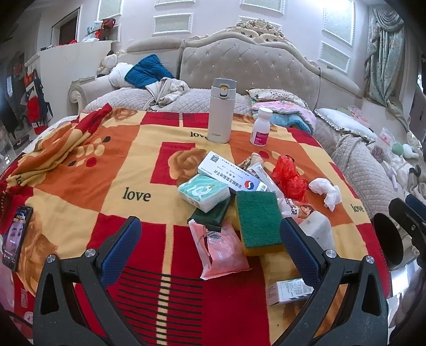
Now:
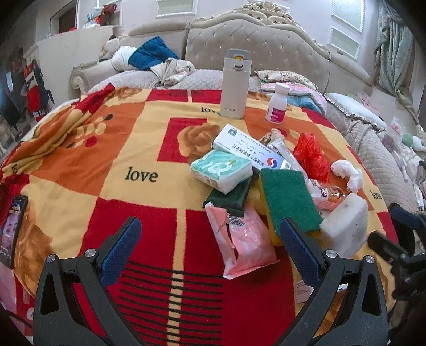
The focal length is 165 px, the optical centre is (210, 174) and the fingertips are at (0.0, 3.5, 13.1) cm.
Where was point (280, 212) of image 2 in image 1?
[250, 228]
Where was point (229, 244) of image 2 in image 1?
[206, 252]
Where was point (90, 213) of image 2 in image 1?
[93, 226]
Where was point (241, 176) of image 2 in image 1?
[219, 198]
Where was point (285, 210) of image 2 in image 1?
[255, 226]
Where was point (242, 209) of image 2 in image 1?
[220, 225]
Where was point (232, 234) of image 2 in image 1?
[209, 245]
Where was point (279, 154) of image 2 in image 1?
[257, 176]
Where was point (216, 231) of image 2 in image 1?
[196, 242]
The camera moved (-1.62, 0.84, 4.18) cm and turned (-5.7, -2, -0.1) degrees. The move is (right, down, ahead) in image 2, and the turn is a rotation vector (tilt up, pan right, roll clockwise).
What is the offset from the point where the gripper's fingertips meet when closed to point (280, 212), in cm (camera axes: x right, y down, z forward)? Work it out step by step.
Same point in image 1: (250, 228)
Lens distortion: too large to triangulate
Estimated depth ~ 16.0 cm
Right of the camera ~ 7.4 cm
Down from the camera ~ 4.1 cm
From the fingertips = (right, down, depth) - fingertips = (7.4, 4.1, 16.0) - (0.0, 3.5, 13.1) = (7.4, 0.6, 2.9) cm
Would closing now pinch that exact spot? no
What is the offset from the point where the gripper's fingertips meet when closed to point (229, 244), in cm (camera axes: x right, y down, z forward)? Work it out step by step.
Same point in image 1: (206, 252)
Lens distortion: too large to triangulate
Estimated depth ~ 14.1 cm
Right of the camera ~ 1.7 cm
Down from the camera ~ 6.5 cm
From the fingertips = (right, down, depth) - fingertips = (1.7, 6.5, 14.1) - (0.0, 3.5, 13.1) = (1.7, 3.0, 1.0) cm
Would closing now pinch that exact spot? no
